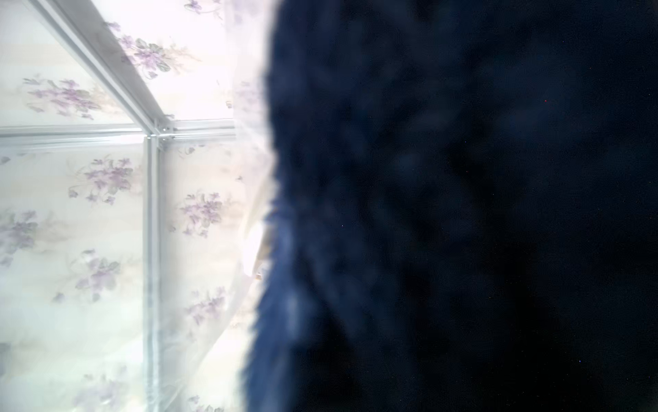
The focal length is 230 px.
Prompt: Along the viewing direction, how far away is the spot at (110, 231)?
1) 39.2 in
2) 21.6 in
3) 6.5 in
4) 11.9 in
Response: 2)

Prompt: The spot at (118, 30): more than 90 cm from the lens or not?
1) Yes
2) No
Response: 2)

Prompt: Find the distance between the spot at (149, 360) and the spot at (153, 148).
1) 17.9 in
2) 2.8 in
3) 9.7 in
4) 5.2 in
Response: 1)

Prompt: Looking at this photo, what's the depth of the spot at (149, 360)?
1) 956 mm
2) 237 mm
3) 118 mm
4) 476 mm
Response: 4)

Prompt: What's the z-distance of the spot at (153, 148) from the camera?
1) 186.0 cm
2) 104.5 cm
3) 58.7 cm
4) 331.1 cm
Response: 3)

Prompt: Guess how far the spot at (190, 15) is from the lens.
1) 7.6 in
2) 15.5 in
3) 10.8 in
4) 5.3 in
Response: 2)

